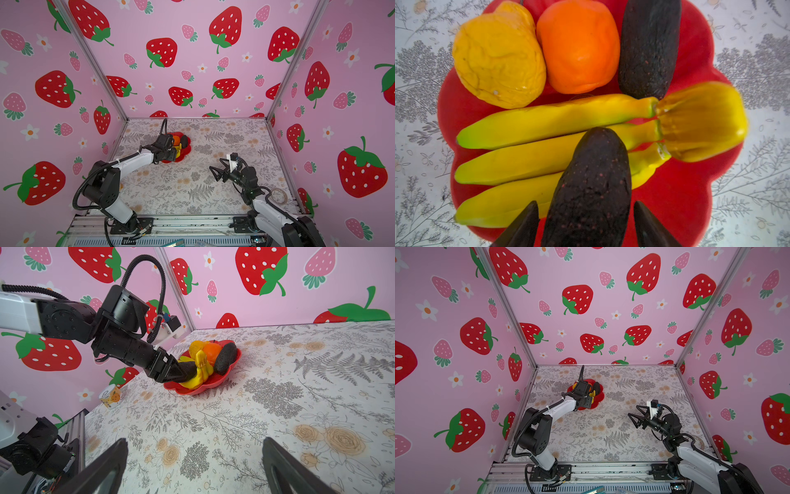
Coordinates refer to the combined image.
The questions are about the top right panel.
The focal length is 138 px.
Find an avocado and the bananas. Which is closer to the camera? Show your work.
Avocado: at (591, 175), depth: about 7.1 cm
Bananas: at (534, 122), depth: about 10.5 cm
Compare the depths: 7.1 < 10.5
Closer: avocado
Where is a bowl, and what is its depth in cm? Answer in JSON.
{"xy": [689, 203], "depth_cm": 10.4}
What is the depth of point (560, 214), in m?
0.068
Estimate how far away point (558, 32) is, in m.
0.101
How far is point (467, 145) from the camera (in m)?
0.111
